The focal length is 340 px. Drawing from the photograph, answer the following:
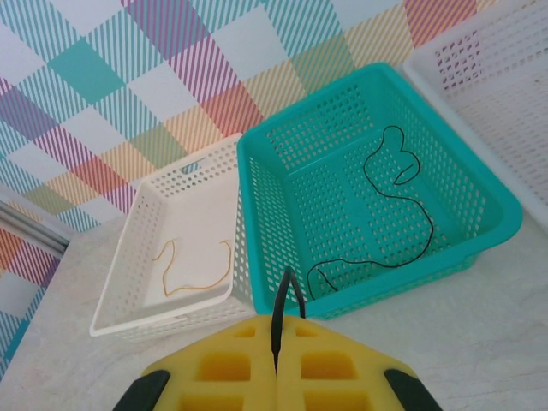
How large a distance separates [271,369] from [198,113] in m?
0.59

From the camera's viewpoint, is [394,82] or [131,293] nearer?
[394,82]

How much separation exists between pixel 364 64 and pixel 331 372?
0.54 metres

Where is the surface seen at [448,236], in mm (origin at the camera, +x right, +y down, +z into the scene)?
(212, 36, 397)

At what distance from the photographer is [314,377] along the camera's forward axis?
2.82 inches

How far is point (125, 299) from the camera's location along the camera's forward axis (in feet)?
1.85

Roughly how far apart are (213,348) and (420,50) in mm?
525

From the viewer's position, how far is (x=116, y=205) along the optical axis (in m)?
0.80

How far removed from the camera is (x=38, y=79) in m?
0.56

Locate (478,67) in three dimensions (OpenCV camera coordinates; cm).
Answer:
(30.5, -20.5, 48.9)

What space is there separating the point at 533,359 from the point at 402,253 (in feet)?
0.51

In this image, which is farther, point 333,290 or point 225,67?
point 225,67

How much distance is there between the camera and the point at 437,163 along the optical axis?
1.315 ft

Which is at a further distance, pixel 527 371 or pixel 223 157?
pixel 223 157

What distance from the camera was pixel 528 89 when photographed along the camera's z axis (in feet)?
1.53

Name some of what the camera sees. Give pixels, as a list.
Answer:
- black cable [281,299]

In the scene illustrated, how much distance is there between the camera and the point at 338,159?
56.8 cm

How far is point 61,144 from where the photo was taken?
2.175ft
